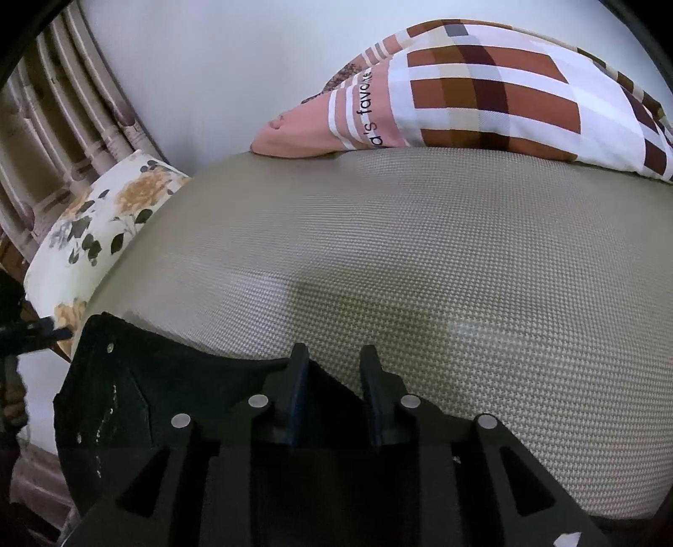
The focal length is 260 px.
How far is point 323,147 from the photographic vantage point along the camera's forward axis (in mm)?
285

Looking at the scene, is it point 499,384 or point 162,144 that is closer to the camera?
point 499,384

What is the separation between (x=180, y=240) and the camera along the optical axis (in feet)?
1.07

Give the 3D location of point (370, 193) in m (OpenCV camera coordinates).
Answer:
(0.032, -0.082, 0.220)

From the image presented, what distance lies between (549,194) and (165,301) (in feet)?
1.26

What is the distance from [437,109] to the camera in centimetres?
18.5

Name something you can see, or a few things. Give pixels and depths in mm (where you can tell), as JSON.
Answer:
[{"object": "checked pillow", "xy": [484, 88], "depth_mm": 151}, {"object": "floral cushion", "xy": [97, 219]}]

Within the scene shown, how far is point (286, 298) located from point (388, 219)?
0.316ft

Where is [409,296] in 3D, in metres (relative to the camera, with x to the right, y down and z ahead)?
(0.043, 0.006, 0.144)

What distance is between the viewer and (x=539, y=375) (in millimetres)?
89

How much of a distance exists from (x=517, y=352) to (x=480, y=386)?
2.6cm

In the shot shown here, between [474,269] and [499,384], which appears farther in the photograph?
[474,269]

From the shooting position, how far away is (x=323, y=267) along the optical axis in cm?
18.4

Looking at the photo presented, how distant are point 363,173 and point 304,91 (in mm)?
360

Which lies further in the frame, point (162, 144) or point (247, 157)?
point (162, 144)

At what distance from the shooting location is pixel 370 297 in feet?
0.50

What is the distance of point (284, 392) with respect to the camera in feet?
0.28

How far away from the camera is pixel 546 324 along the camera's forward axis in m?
0.10
